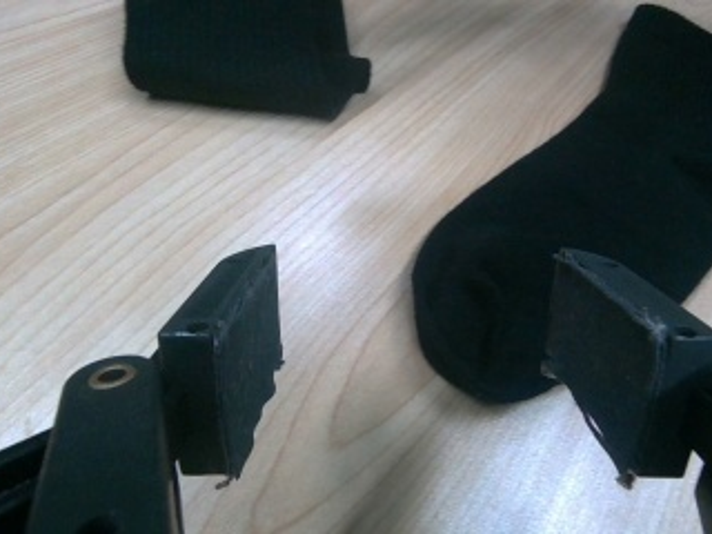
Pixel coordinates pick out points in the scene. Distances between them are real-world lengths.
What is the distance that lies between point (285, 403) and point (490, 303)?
0.069 meters

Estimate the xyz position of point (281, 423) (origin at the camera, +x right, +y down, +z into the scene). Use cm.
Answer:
(-1.9, 4.0, 12.5)

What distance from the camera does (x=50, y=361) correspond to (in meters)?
0.128

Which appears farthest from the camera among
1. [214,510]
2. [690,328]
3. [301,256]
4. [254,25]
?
[254,25]

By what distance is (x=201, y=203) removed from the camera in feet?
0.539

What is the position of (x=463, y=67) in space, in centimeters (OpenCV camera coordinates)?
(5.2, -9.5, 22.8)

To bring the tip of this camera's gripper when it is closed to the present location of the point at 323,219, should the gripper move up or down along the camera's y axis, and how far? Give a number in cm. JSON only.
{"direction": "up", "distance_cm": 2.3}

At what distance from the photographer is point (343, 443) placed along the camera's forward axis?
123 millimetres

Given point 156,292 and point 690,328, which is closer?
point 690,328

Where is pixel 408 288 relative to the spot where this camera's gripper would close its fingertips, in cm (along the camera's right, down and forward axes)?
(0.3, 0.0, 4.1)

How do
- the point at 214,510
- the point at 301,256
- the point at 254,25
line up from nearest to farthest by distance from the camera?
the point at 214,510
the point at 301,256
the point at 254,25

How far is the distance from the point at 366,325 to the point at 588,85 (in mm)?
176

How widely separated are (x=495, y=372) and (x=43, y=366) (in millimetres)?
122

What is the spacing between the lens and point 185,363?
0.221ft

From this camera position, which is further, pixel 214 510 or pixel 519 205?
pixel 519 205

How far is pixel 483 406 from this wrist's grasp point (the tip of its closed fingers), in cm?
4.4

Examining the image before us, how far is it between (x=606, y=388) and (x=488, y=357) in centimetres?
6.0

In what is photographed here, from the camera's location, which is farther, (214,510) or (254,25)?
(254,25)

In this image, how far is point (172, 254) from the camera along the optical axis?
0.151 m

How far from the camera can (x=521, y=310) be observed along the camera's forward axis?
0.494 feet

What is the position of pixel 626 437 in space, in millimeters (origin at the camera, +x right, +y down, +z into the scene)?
(43, 27, 74)

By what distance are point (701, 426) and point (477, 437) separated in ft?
0.220

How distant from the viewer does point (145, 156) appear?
17.4cm

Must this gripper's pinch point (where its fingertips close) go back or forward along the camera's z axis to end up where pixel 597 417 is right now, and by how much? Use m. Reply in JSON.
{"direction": "back", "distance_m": 0.030}

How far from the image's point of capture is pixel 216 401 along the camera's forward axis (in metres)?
0.068

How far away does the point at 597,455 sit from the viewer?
0.128 metres

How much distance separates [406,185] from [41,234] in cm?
12.1
